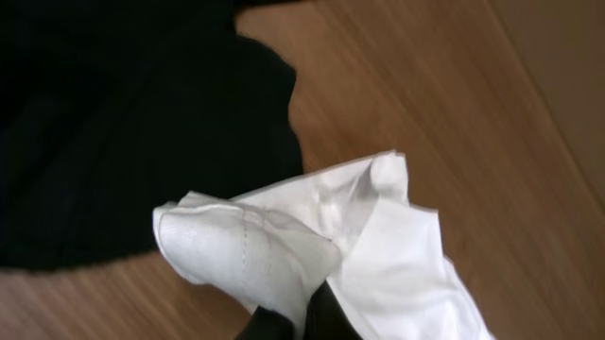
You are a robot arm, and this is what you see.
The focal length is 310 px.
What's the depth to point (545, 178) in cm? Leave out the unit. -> 43.1
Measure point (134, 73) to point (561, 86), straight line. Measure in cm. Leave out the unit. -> 52.9
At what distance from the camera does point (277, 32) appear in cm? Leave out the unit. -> 25.4
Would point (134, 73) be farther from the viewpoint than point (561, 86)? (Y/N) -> N.
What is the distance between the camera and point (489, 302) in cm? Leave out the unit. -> 33.7
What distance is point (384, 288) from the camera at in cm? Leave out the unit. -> 25.7
